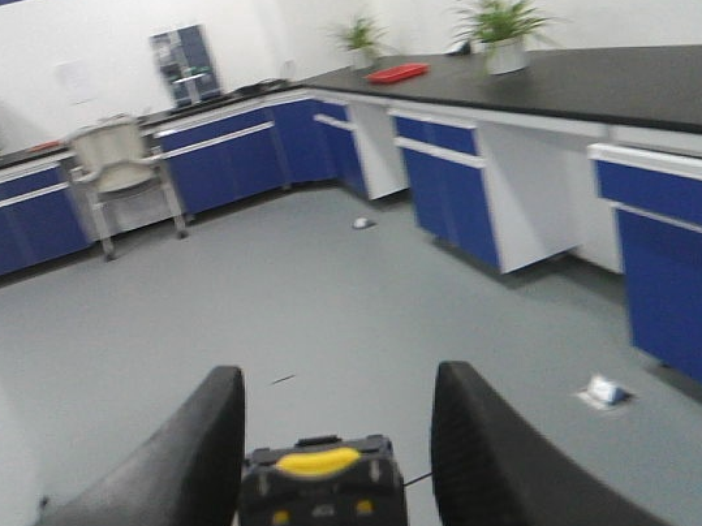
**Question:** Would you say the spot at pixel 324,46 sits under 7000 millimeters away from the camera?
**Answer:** Yes.

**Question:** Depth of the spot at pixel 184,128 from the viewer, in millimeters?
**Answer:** Roughly 4352 millimeters.

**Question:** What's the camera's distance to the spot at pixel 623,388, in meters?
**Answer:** Roughly 1.79 meters.

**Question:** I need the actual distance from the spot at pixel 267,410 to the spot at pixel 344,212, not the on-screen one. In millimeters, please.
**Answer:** Roughly 1985 millimeters.

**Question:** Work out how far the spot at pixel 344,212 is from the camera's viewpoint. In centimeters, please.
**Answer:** Roughly 394 centimeters.

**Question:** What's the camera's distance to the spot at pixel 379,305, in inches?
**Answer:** Roughly 104 inches.

